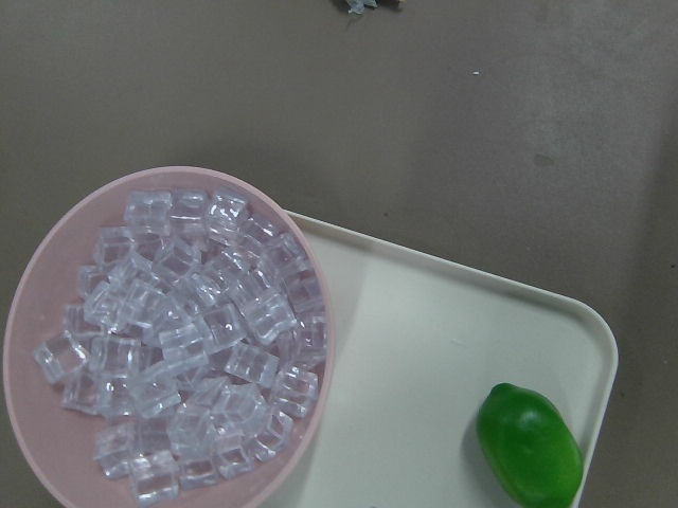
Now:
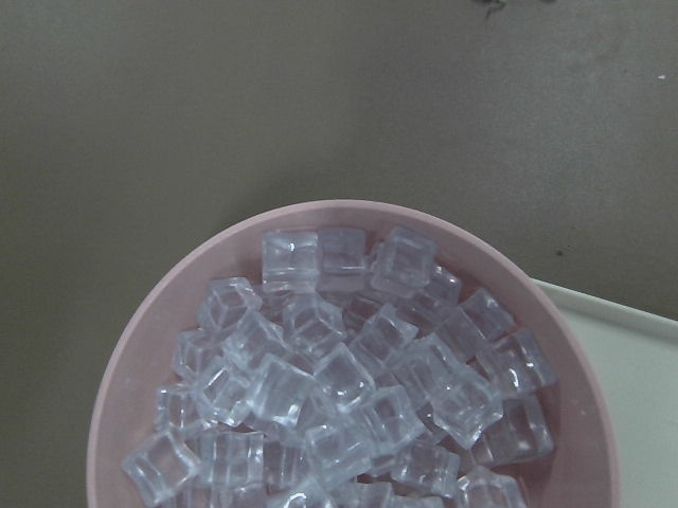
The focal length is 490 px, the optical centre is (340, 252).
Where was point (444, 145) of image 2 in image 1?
[308, 131]
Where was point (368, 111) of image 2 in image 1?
[253, 105]
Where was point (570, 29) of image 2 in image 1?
[409, 37]
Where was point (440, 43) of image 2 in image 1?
[310, 50]
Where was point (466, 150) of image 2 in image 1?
[324, 135]
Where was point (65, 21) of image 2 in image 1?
[32, 36]
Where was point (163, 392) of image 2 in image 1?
[68, 307]
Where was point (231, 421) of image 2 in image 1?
[114, 329]
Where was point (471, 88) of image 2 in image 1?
[331, 86]
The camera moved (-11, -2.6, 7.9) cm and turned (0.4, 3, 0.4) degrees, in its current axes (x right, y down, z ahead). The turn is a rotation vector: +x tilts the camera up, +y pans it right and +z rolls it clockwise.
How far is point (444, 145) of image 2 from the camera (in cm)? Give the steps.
Same point in image 1: (308, 131)
Lens distortion: small
Corrected for the turn = (308, 131) rotated by (-0.4, -3, -0.4) degrees = (281, 134)
Parallax in x = 281 - 444 = -163 px
Pixels from centre = 281 - 340 = -59 px
Depth = (focal length * move right - pixels from centre * move ahead) / parallax = (490 * (-11) - (-59) * 7.9) / (-163) = (-5390 - (-466.1)) / (-163) = -4923.9 / (-163) = 30.2 cm
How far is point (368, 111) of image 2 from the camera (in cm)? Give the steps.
Same point in image 1: (253, 105)
Lens distortion: small
Corrected for the turn = (253, 105) rotated by (-0.4, -3, -0.4) degrees = (225, 108)
Parallax in x = 225 - 368 = -143 px
Pixels from centre = 225 - 340 = -115 px
Depth = (focal length * move right - pixels from centre * move ahead) / parallax = (490 * (-11) - (-115) * 7.9) / (-143) = (-5390 - (-908.5)) / (-143) = -4481.5 / (-143) = 31.3 cm
